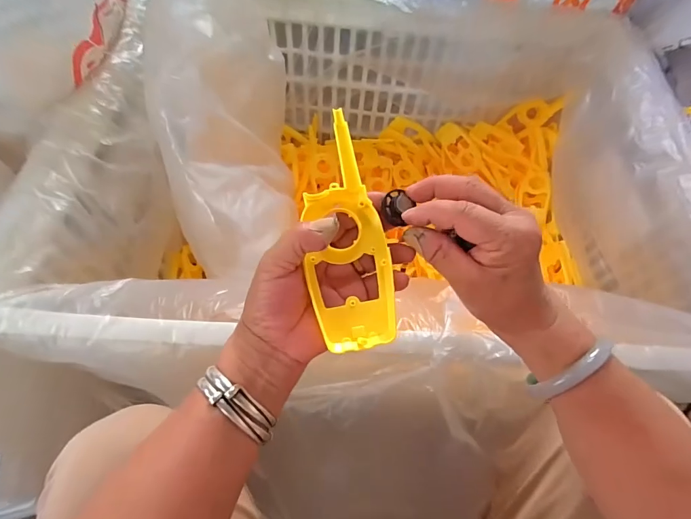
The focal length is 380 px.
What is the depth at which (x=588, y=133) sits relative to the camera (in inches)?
24.85

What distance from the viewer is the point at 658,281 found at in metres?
0.51

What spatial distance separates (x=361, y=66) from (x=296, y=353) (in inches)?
25.78

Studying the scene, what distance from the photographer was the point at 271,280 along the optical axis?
0.787 ft

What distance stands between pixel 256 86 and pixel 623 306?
0.59 metres

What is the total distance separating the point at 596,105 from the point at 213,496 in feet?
2.41

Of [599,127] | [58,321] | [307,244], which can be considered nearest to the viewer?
[307,244]

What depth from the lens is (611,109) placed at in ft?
1.92

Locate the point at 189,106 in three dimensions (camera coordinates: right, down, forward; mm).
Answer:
(-190, -185, 458)

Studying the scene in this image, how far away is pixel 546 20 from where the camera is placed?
664 millimetres

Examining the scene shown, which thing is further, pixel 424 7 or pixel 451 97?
pixel 451 97

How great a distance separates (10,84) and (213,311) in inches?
13.53

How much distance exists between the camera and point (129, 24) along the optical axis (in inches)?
21.40

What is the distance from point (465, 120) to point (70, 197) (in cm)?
75.9

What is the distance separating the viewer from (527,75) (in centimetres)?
76.0

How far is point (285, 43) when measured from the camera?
2.320 ft

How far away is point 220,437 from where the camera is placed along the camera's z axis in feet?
0.74

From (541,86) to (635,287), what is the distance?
46.5 cm

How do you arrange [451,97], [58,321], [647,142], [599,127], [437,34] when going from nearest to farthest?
[58,321] → [647,142] → [599,127] → [437,34] → [451,97]

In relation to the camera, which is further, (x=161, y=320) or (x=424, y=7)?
(x=424, y=7)

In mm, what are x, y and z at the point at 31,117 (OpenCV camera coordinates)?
(-358, -161, 429)

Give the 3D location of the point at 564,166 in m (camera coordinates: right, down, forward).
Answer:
(0.394, -0.168, 0.679)

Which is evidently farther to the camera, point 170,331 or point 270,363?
point 170,331
